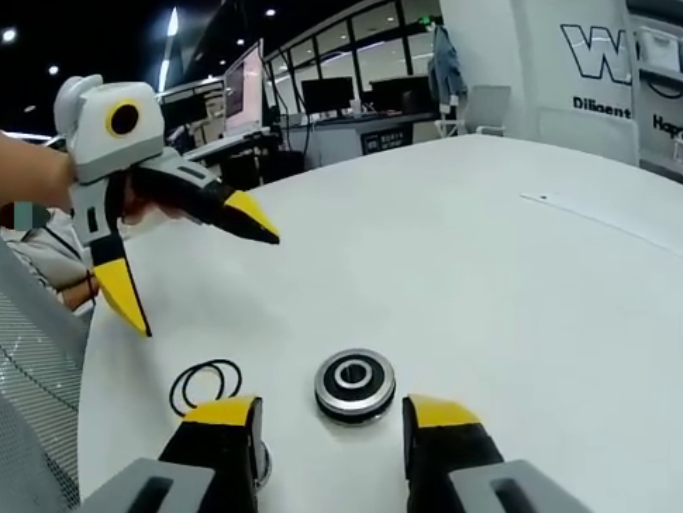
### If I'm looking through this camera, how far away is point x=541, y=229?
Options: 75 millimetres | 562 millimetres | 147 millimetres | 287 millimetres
287 millimetres

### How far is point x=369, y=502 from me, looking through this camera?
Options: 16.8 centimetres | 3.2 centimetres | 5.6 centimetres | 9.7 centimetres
9.7 centimetres

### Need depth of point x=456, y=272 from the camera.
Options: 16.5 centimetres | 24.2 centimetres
24.2 centimetres

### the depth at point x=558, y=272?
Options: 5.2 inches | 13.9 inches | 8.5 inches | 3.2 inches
8.5 inches

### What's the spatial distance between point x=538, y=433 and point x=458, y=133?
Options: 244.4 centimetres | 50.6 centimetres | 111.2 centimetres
244.4 centimetres

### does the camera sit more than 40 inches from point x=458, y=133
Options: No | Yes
Yes

